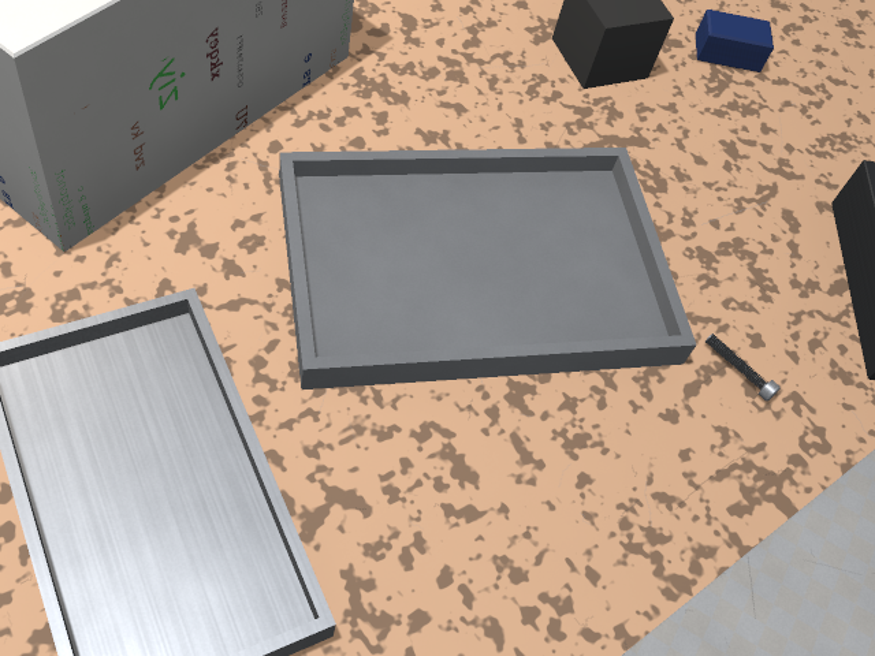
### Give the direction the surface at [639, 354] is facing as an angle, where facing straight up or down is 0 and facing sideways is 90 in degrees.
88

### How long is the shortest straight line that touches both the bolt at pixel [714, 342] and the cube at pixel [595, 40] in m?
0.14

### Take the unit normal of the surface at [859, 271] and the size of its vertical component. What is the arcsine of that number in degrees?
0

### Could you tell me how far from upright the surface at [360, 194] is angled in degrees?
90

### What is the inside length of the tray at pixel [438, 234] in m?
0.14

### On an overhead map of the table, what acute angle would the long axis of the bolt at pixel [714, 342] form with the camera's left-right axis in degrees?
47

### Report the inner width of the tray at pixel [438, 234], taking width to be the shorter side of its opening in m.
0.09

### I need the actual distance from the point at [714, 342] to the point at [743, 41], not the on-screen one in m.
0.17

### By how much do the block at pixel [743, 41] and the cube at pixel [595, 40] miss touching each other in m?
0.03

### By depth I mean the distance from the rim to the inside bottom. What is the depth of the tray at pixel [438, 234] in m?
0.01

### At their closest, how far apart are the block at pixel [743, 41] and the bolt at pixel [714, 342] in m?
0.17

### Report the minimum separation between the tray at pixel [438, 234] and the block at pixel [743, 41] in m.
0.09

